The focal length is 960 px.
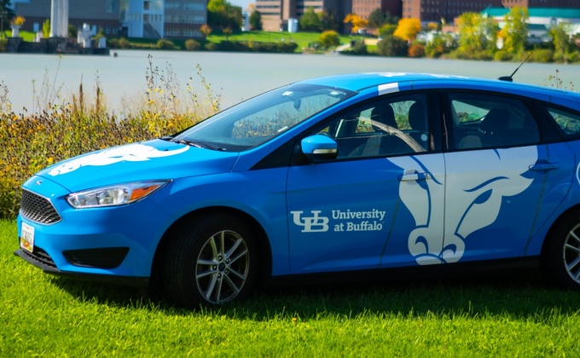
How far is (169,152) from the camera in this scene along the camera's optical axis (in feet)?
20.1

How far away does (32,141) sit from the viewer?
1105 centimetres

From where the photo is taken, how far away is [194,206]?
562 centimetres

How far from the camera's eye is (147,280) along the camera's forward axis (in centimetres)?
565

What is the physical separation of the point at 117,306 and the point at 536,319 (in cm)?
260

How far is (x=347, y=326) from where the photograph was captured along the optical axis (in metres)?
5.59

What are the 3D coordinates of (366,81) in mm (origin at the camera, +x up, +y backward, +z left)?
(670, -6562, -523)

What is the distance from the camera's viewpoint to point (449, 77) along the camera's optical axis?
6660 mm

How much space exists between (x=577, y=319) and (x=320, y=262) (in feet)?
5.37

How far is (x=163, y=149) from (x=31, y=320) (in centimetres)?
140

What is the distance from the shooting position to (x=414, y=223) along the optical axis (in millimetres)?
6113

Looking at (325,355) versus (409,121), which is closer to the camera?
(325,355)

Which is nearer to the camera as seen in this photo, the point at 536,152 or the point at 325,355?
the point at 325,355

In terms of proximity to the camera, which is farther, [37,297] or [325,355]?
[37,297]

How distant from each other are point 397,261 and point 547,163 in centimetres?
123

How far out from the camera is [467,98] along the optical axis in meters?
6.53

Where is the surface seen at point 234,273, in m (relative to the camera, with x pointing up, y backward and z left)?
(-0.58, -5.86, 0.34)

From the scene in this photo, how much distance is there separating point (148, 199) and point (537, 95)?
2.85 metres

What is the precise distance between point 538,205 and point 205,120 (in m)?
2.45

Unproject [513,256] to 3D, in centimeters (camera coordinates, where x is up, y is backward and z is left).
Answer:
(-52, -644, -150)

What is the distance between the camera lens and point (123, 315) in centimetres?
566
